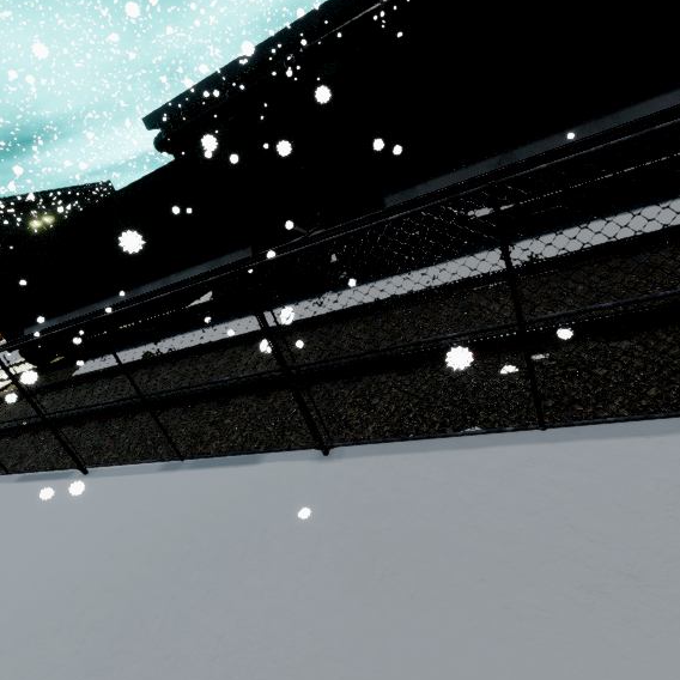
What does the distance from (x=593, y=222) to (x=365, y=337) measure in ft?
15.1

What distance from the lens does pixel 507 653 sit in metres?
2.43

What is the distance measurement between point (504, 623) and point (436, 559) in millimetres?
587

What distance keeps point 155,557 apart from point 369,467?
7.50 feet

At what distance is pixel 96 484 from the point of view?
5336 mm

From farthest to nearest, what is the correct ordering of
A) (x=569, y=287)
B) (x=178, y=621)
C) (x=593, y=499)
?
(x=569, y=287)
(x=178, y=621)
(x=593, y=499)

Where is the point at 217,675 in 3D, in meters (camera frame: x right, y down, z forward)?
(-0.90, 2.44, 2.81)

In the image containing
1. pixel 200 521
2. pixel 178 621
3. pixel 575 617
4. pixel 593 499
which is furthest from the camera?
pixel 200 521

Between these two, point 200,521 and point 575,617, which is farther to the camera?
point 200,521

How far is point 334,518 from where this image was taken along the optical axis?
3.54m

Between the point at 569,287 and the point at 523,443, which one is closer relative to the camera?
the point at 523,443

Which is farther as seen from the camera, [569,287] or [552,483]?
[569,287]

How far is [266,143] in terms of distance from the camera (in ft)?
29.4

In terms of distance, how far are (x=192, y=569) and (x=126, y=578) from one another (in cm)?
81

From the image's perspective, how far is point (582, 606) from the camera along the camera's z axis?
2497mm

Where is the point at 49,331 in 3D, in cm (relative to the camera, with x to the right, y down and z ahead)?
(-980, -30, 1249)

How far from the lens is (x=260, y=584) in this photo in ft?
10.2

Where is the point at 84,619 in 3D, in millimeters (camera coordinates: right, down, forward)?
(-2323, 2531, 3431)

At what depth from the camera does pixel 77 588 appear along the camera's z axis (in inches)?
145

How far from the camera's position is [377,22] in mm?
19489

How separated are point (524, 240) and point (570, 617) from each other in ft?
21.2

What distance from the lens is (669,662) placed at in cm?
217

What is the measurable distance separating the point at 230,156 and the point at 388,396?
677cm
